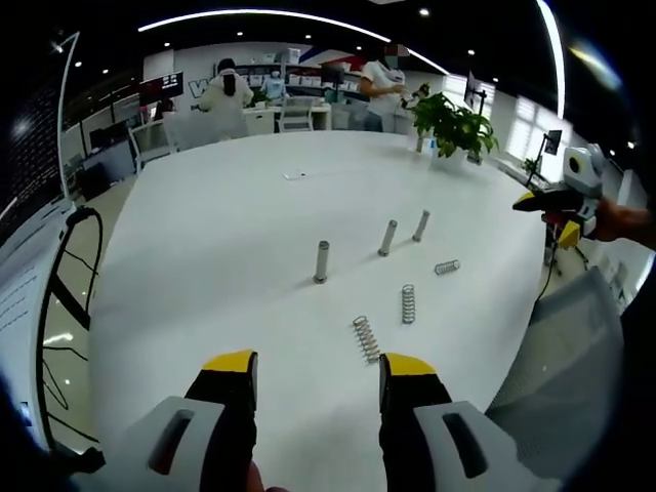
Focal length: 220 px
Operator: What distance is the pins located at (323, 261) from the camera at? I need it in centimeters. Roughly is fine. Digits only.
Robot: 25
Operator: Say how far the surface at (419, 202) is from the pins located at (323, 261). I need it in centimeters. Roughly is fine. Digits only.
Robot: 35
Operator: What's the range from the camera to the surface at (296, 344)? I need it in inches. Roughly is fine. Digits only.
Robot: 8
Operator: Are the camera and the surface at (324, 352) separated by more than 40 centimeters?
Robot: no
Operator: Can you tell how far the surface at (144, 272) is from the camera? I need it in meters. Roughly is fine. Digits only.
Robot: 0.25
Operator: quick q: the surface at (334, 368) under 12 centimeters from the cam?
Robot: no
